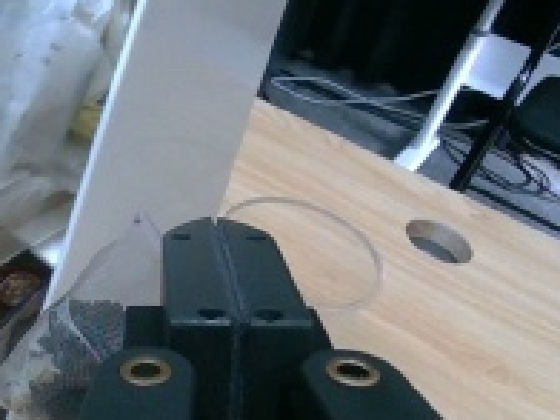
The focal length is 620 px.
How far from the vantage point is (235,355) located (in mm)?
81

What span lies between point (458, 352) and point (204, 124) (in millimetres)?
258

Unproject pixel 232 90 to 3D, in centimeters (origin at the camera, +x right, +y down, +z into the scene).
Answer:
(-1.6, -3.9, 20.5)

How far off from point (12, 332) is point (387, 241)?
32.5 cm

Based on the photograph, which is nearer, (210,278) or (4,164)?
(210,278)

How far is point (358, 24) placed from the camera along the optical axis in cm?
226.6

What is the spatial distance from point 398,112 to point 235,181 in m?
1.863

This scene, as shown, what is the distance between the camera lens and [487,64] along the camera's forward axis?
1907 mm

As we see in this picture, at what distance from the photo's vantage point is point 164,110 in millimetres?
172

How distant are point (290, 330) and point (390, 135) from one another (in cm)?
207.2

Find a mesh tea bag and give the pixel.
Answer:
(64, 344)

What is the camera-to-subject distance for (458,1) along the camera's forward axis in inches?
83.73

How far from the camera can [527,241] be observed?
526mm

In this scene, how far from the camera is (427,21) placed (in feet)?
7.181

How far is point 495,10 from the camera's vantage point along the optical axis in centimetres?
178.9

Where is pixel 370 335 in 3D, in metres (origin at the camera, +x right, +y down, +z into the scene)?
(0.051, 0.074, 0.379)

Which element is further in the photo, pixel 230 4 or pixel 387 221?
pixel 387 221
